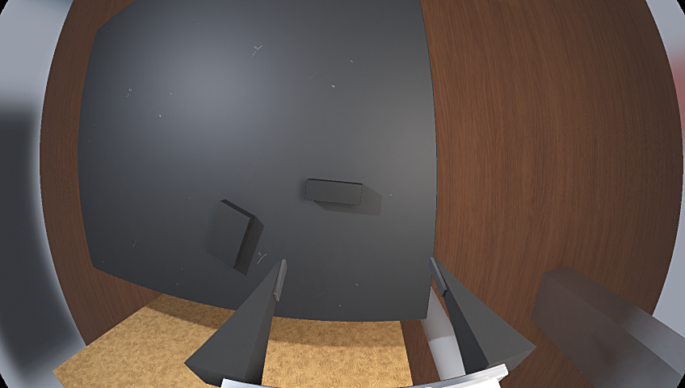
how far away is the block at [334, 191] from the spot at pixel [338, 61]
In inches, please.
8.6
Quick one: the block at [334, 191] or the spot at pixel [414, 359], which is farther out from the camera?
spot at pixel [414, 359]
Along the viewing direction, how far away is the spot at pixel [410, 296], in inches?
15.7
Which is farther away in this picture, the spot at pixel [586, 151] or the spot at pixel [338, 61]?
spot at pixel [586, 151]
